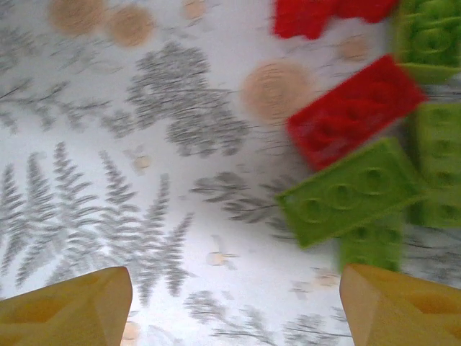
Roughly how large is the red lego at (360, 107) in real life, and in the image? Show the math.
True span ~ 6.5 cm
Edges: (298, 149), (408, 76)
Apparent span = sqrt((408 - 298)**2 + (149 - 76)**2) = 132 px
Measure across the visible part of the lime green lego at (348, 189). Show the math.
True span ~ 3.2 cm
Edges: (335, 162), (365, 223)
Apparent span = sqrt((365 - 335)**2 + (223 - 162)**2) = 68 px
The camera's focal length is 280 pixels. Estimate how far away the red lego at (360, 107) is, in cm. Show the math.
Distance = focal length * true span / apparent span = 280 * 6.5 / 132 = 13.8 cm
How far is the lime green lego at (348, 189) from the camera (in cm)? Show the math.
Distance = focal length * true span / apparent span = 280 * 3.2 / 68 = 13.2 cm
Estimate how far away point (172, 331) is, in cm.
16.2
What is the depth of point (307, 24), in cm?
15.5
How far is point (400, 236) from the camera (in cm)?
14.5
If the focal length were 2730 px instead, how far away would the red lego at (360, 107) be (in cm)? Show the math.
Distance = focal length * true span / apparent span = 2730 * 6.5 / 132 = 134.4 cm
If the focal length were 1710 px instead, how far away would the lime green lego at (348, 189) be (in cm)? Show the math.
Distance = focal length * true span / apparent span = 1710 * 3.2 / 68 = 80.5 cm
